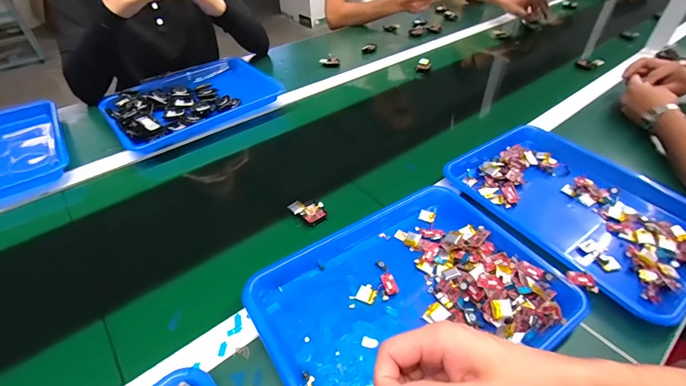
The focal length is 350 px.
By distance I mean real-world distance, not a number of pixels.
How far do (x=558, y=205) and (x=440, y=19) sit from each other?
0.92m

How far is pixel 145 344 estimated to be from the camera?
0.45 m

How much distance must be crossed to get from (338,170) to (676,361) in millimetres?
1167

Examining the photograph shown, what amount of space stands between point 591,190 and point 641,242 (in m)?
0.10

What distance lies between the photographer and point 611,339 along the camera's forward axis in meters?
0.39

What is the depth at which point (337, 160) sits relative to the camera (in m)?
1.52

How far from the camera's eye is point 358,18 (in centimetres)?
114.5

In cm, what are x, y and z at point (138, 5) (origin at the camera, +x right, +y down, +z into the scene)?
(-39.1, -35.9, 66.4)

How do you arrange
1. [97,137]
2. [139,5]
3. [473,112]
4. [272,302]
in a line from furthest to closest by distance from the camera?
[473,112]
[97,137]
[139,5]
[272,302]

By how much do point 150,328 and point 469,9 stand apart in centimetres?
140.3

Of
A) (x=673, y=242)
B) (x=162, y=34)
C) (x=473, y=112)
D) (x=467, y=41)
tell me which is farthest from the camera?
(x=473, y=112)

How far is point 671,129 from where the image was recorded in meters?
0.60

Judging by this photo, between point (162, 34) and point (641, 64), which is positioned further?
point (162, 34)

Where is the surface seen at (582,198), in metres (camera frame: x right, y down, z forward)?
(0.368, 0.008, 0.533)

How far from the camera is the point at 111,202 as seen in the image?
1.916 ft

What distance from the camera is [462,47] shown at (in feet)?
4.38

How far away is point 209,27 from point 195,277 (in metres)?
0.75

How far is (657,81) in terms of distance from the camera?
2.378ft

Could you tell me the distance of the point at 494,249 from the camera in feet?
1.49

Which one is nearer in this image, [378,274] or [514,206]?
[378,274]

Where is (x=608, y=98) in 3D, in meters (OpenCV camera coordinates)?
(0.578, -0.206, 0.757)

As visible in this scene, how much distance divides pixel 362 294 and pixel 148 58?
835mm

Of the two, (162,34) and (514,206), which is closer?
(514,206)
